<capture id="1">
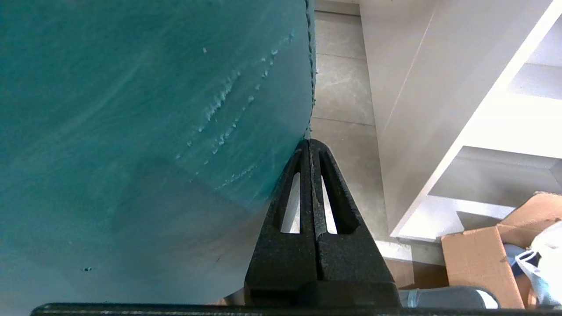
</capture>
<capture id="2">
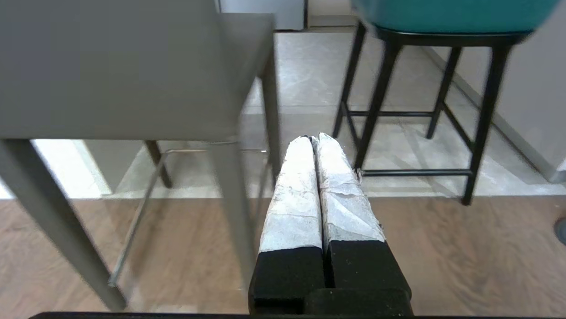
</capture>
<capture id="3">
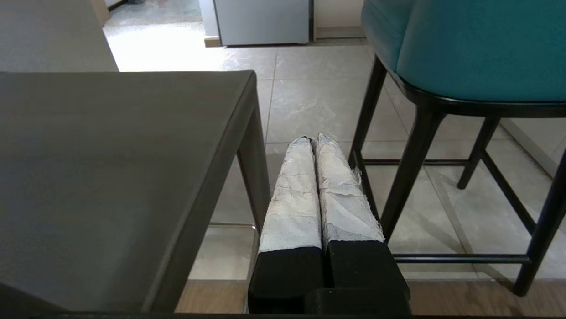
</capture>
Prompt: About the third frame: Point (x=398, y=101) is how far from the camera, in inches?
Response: I'd estimate 58.6 inches.

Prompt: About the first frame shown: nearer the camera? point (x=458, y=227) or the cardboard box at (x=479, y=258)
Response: Looks like the cardboard box at (x=479, y=258).

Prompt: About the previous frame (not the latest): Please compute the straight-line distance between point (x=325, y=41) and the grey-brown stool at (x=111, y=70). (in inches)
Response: My estimate is 81.9 inches.

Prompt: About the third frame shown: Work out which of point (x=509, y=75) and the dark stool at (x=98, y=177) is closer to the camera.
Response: The dark stool at (x=98, y=177), by the look of it.

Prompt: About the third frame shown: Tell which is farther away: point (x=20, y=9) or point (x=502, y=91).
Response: That would be point (x=20, y=9).

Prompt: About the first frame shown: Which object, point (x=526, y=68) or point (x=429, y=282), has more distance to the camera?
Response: Probably point (x=429, y=282).

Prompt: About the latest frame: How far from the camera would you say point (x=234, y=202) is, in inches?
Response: It's about 40.1 inches away.

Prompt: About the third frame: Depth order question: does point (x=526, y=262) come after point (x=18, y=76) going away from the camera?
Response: yes

